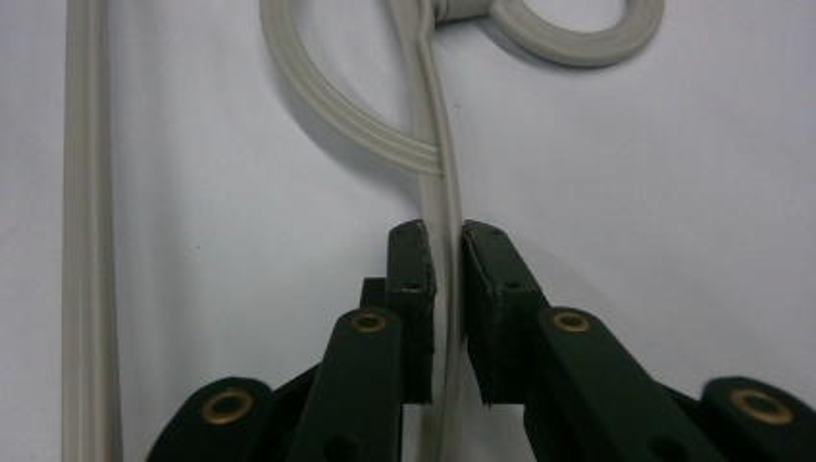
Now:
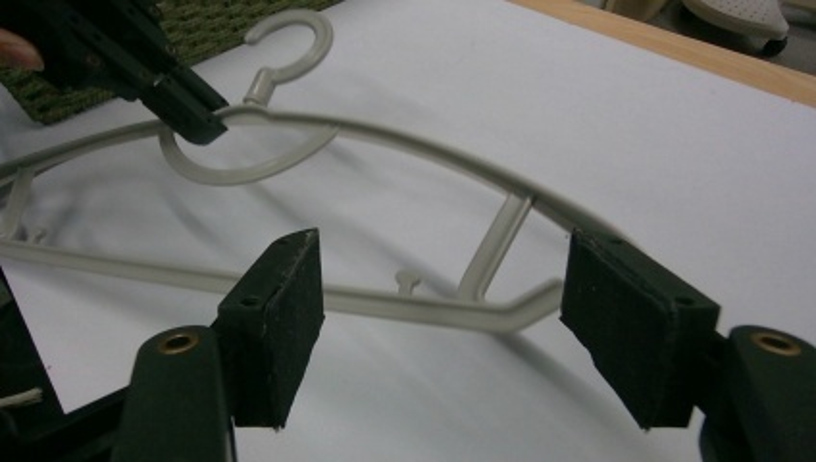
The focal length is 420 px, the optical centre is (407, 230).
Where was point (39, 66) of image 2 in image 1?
moved
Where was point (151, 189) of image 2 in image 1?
out of view
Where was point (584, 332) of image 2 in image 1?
on the gripper
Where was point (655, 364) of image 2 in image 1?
on the gripper
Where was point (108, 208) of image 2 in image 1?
out of view
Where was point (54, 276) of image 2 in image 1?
out of view
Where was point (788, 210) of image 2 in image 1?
out of view
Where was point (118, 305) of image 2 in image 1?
out of view
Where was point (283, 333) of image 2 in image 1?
on the gripper
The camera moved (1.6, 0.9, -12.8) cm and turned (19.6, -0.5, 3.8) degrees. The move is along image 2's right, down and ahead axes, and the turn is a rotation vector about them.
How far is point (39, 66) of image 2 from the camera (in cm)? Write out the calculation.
Same point in image 1: it moved, so can't triangulate
Estimated depth ≈ 17.9 cm
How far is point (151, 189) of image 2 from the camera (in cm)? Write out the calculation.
Same point in image 1: out of view, so can't triangulate
Estimated depth ≈ 28.9 cm
